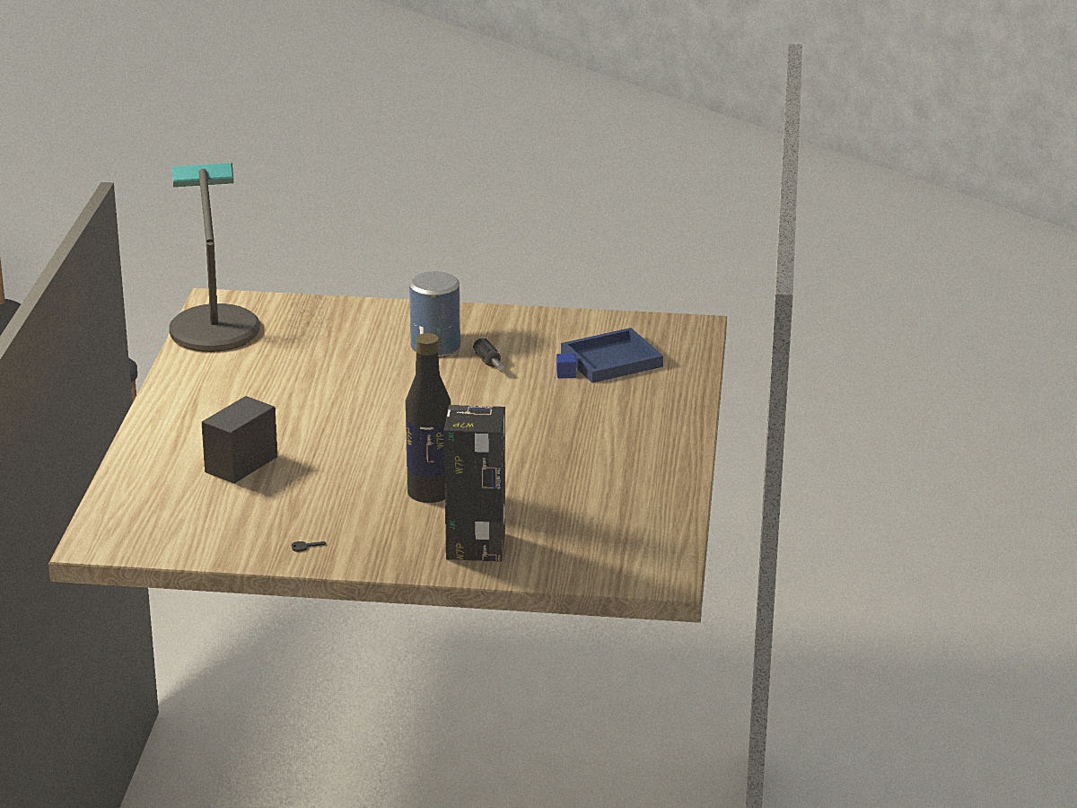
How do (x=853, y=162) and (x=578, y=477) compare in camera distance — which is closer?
(x=578, y=477)

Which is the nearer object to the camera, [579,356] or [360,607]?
[579,356]

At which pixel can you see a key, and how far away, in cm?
(304, 545), 318.4 cm

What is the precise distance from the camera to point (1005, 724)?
4254 millimetres

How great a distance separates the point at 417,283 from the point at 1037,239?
2.764m

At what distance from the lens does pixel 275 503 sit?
3.283 m

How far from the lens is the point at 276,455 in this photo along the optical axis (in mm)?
3388

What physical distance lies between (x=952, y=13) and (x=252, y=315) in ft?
9.404

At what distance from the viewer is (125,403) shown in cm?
393.3

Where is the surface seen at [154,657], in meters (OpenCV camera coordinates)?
(-0.688, 0.455, 4.419)

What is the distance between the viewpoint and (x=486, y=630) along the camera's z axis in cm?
450.0

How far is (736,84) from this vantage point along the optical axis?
6.624m

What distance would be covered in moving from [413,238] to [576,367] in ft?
7.926

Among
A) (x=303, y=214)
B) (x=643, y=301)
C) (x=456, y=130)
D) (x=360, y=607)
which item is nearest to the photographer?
(x=360, y=607)

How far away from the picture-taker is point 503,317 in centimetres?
376.9

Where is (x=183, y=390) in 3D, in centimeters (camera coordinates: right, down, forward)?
(-51.2, -2.0, 355.9)

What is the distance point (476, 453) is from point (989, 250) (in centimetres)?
311.3

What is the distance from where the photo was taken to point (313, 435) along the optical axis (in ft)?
11.297

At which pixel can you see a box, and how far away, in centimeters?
(240, 439), 330.8 centimeters
